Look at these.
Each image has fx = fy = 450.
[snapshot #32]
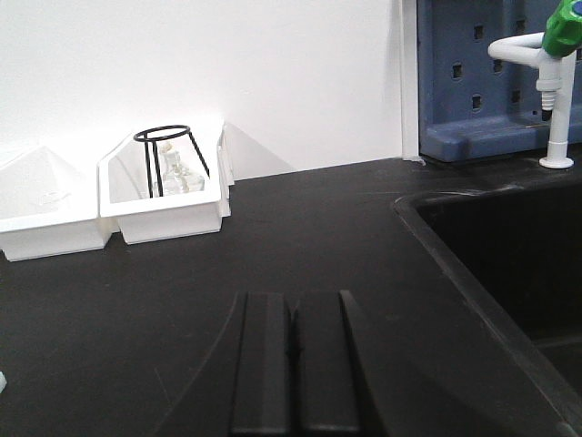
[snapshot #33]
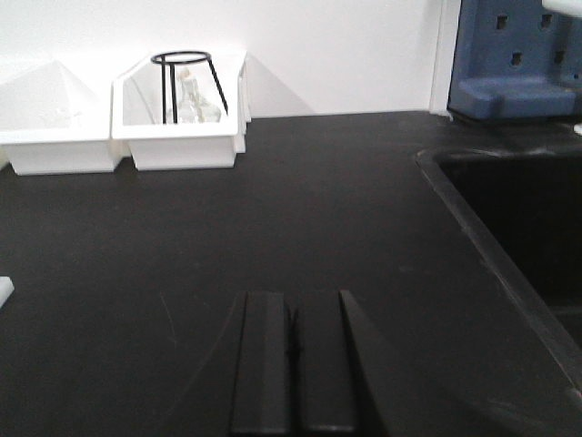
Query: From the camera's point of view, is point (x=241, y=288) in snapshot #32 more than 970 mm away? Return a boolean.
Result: false
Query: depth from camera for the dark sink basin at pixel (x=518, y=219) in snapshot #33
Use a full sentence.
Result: The distance between the lens and the dark sink basin at pixel (x=518, y=219) in snapshot #33 is 661 mm.
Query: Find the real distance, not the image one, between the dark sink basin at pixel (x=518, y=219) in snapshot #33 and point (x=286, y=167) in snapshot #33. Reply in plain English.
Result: Straight-line distance, the dark sink basin at pixel (x=518, y=219) in snapshot #33 to point (x=286, y=167) in snapshot #33: 348 mm.
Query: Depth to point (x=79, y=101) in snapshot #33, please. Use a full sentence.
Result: From the lens, point (x=79, y=101) in snapshot #33 is about 766 mm away.
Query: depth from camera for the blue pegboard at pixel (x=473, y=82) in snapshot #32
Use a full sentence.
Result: The range from the camera to the blue pegboard at pixel (x=473, y=82) in snapshot #32 is 779 mm.
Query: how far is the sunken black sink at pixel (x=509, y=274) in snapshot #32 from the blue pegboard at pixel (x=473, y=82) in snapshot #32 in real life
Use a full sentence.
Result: The 3D distance between the blue pegboard at pixel (x=473, y=82) in snapshot #32 and the sunken black sink at pixel (x=509, y=274) in snapshot #32 comes to 328 mm.
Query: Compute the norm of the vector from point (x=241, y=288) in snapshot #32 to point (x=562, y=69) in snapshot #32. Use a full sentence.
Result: The distance from point (x=241, y=288) in snapshot #32 to point (x=562, y=69) in snapshot #32 is 418 mm.
